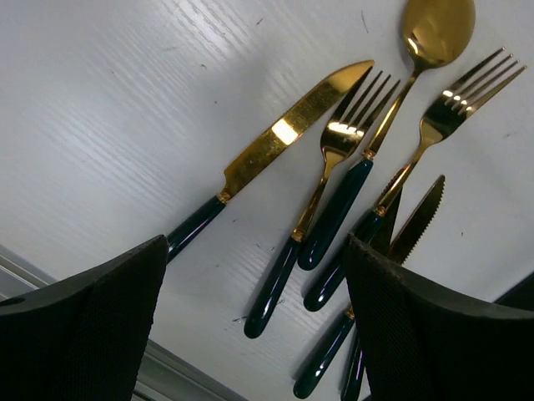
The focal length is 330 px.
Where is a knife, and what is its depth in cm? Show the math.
Location: (284, 138)
Edge pixels: (252, 142), (271, 162)
Apparent size = √((271 − 252)² + (162 − 142)²) = 28 px
Actual size ≈ 1.6 cm
Depth = focal length × actual size / apparent size = 330 × 1.6 / 28 = 18.9 cm
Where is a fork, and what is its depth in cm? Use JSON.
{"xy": [341, 140], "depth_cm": 19.3}
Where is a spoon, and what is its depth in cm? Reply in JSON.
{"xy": [434, 28], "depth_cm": 17.1}
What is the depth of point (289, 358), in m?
0.254
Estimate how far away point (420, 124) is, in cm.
19.4
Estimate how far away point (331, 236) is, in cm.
20.7
